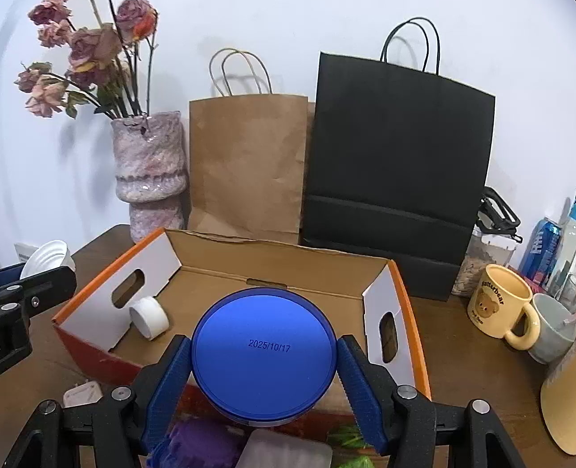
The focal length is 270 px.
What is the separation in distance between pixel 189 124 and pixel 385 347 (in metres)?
0.442

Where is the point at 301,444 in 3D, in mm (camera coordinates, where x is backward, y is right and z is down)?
(-145, 13, 141)

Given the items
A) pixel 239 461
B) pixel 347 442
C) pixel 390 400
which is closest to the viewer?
pixel 390 400

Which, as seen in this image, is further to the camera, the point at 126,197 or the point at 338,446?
the point at 126,197

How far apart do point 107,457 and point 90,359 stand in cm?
20.3

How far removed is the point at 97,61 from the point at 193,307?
0.365 metres

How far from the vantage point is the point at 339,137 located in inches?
13.07

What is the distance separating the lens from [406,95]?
0.294 metres

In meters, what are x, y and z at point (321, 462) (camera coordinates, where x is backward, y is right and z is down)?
(-0.133, 0.026, 0.149)

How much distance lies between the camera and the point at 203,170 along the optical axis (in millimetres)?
436

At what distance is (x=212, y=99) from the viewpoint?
39.6 cm

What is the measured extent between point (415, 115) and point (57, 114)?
79.6cm

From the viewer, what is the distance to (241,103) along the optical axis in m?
0.384

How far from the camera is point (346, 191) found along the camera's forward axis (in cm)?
35.6

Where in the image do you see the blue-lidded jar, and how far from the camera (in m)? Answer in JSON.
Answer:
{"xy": [264, 356], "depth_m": 0.107}

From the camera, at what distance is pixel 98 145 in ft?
1.647

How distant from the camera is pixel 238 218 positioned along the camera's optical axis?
43.6cm

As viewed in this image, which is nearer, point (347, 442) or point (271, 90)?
point (347, 442)
